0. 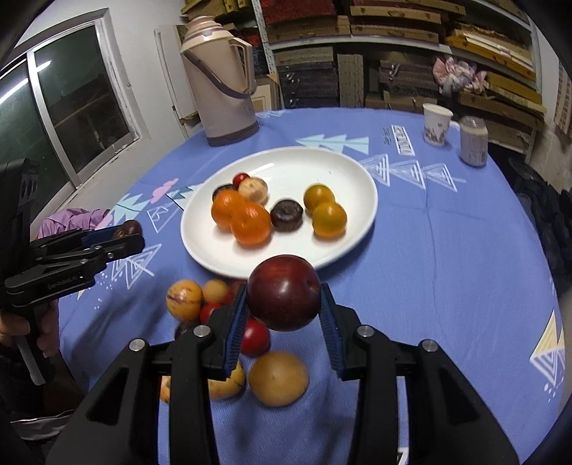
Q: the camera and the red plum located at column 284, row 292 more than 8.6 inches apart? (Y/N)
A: N
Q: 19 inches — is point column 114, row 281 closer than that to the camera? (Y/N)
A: Y
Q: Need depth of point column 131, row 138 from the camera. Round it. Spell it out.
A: forty-six inches
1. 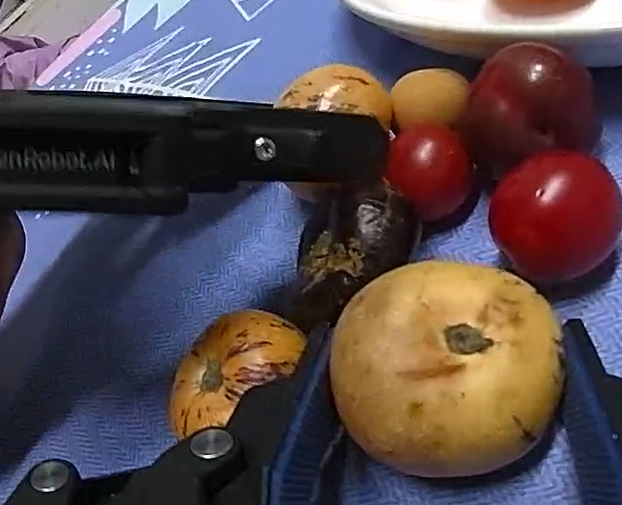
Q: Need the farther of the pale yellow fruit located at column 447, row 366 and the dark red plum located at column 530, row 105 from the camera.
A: the dark red plum
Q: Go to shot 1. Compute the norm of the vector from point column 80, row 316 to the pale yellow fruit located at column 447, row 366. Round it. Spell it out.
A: seven inches
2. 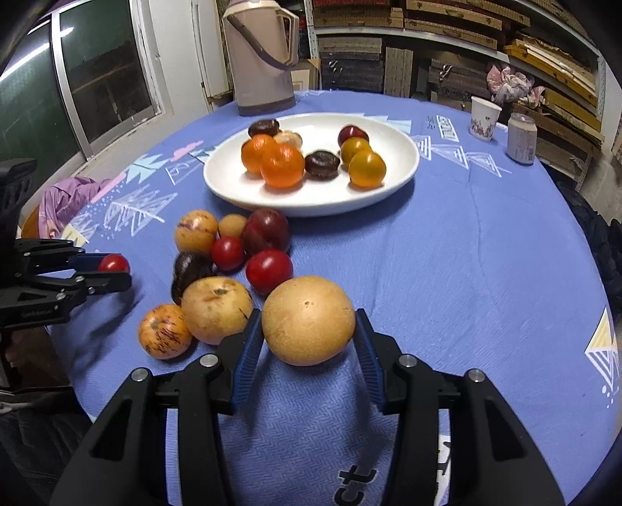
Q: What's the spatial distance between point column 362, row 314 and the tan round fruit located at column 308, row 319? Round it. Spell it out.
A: one inch
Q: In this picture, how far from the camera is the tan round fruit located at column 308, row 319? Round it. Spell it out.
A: four inches
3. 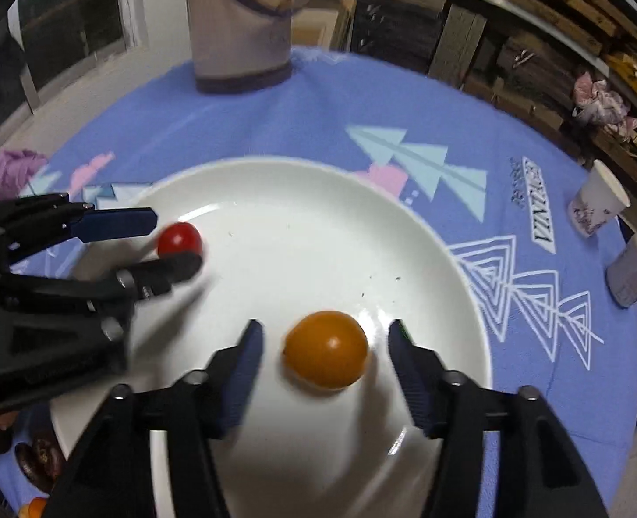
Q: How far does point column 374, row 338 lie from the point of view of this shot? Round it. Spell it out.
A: six inches
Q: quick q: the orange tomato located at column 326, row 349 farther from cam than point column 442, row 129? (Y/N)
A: N
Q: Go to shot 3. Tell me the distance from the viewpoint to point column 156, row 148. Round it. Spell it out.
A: ten inches
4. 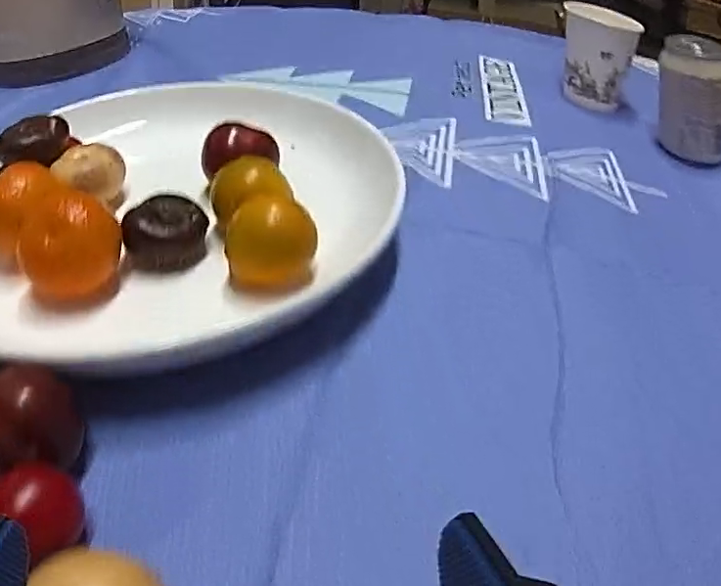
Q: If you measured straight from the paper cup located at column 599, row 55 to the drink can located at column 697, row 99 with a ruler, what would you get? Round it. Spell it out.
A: four inches
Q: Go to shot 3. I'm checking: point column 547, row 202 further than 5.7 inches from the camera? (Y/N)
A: Y
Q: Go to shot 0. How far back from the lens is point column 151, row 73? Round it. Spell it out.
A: forty inches
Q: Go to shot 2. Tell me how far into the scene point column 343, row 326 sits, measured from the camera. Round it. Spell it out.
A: four inches
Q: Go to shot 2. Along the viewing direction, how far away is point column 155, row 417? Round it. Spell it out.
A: two inches
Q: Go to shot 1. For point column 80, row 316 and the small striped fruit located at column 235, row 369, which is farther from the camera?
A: point column 80, row 316
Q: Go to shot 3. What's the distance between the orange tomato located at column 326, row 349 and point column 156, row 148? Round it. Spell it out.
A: eleven inches
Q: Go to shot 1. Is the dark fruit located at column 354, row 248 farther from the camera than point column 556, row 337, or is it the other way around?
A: the dark fruit located at column 354, row 248
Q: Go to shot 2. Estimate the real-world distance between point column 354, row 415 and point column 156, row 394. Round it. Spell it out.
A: four inches
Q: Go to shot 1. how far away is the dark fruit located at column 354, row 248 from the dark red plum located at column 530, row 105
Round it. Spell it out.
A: two inches
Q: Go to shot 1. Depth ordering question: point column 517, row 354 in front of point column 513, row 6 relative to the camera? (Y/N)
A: Y
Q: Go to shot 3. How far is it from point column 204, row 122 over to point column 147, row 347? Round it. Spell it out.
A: ten inches
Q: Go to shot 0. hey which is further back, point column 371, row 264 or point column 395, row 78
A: point column 395, row 78
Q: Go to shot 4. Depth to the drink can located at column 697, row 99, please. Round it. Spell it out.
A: fifteen inches
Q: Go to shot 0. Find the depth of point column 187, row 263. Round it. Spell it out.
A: eleven inches
